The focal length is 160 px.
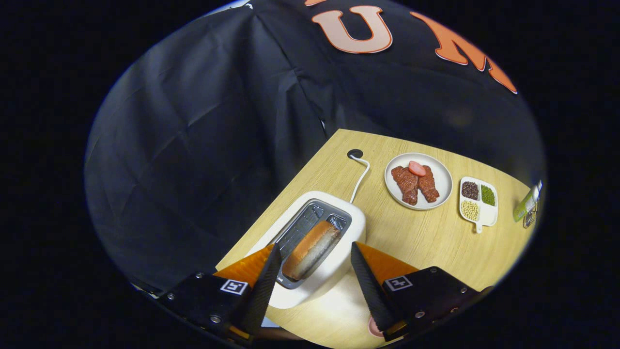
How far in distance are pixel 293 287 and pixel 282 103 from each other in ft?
2.723

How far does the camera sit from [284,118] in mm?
758

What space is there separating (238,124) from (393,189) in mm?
701

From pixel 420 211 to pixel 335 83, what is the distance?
717 mm

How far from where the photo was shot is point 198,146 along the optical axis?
539mm

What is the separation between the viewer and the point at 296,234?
217mm

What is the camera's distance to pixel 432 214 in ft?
0.985

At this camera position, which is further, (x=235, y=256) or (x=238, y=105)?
(x=238, y=105)

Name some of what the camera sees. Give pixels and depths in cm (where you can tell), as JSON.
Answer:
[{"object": "white toaster", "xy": [339, 264], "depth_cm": 16.7}, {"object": "round plate", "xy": [441, 176], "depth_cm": 34.5}, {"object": "wooden table", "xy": [426, 242], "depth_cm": 26.6}, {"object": "white cord", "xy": [362, 177]}]

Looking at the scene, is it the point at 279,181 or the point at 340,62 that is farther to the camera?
the point at 279,181

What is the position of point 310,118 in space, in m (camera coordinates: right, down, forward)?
(-0.027, -0.407, 0.835)

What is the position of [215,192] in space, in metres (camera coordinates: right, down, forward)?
(-0.486, 0.064, 0.671)

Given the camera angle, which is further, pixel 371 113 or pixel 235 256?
pixel 371 113

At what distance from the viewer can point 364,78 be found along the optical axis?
1.658 feet

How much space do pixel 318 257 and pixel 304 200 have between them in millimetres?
107

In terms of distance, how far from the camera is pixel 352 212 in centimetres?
21.0

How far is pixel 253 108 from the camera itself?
66.2 cm

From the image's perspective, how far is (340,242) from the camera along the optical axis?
7.23 inches
